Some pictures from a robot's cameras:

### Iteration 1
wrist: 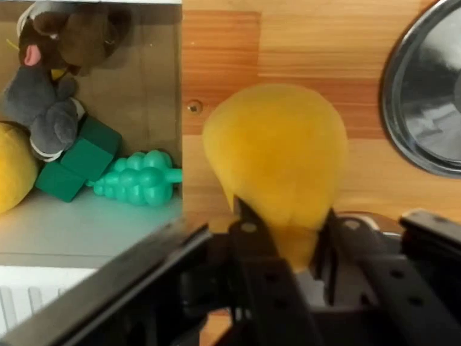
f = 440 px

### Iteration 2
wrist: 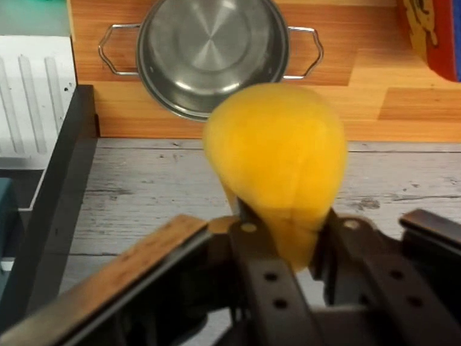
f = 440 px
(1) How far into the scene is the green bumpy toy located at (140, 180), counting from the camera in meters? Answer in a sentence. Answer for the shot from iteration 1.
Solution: Looking through the camera, the green bumpy toy located at (140, 180) is about 0.314 m away.
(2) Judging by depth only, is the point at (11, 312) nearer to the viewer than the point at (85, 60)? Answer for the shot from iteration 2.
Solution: Yes.
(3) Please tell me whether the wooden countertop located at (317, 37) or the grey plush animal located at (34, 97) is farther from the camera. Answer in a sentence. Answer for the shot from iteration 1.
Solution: Between the wooden countertop located at (317, 37) and the grey plush animal located at (34, 97), the one lying at greater depth is the grey plush animal.
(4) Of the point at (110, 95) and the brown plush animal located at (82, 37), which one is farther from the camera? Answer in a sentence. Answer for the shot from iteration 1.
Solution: When the brown plush animal located at (82, 37) and the point at (110, 95) are compared by camera distance, the farther is the point at (110, 95).
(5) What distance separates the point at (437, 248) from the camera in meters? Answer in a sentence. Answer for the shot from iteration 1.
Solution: Looking through the camera, the point at (437, 248) is about 0.124 m away.
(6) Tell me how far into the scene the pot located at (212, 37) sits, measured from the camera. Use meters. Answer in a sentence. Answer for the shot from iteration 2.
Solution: The camera is separated from the pot located at (212, 37) by 0.305 m.
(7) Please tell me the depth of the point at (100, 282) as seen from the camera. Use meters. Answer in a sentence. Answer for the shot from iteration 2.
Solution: The point at (100, 282) is at a depth of 0.100 m.
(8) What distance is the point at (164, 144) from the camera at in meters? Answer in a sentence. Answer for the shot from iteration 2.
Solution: The image puts the point at (164, 144) at a depth of 0.353 m.
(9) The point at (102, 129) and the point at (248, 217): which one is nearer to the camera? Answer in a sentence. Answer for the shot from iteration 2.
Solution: Of the point at (102, 129) and the point at (248, 217), the lower depth value goes to the point at (248, 217).
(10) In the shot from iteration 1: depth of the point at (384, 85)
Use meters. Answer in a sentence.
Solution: Measured from the camera, the point at (384, 85) is 0.211 m away.
